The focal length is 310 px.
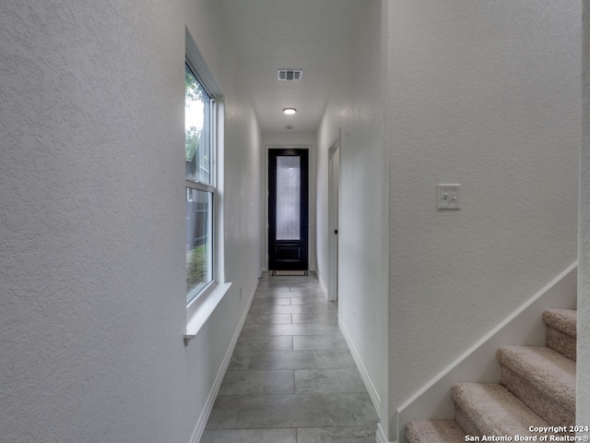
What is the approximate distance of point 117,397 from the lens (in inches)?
32.7

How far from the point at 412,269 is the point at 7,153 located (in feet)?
4.84

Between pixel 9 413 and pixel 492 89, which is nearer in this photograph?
pixel 9 413

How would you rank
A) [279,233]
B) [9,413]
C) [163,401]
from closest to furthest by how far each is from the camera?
[9,413], [163,401], [279,233]

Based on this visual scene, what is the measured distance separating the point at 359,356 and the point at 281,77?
283 cm

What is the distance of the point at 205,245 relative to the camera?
2.12 meters

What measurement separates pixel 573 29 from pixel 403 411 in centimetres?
201

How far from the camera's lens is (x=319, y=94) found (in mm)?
3883

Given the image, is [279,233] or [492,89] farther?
[279,233]

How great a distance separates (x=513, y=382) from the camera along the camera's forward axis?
1427 mm

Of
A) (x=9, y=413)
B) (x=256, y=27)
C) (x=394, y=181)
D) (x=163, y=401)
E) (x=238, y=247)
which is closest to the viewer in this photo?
(x=9, y=413)

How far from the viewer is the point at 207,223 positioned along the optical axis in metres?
2.19

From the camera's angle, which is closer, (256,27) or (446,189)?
(446,189)

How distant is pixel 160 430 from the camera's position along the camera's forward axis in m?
1.12

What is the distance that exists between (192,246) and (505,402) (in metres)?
1.70

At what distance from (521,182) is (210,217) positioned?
1854 millimetres

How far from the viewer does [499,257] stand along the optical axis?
5.02 feet

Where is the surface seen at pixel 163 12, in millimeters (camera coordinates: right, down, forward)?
(-490, -779, 1170)

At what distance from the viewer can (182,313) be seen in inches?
54.9

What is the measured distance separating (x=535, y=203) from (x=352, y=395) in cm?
151

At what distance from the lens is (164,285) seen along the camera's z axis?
118cm

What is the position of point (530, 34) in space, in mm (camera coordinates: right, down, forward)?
(1138, -902, 1516)

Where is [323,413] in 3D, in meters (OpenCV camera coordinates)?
(0.16, 1.11, 1.81)
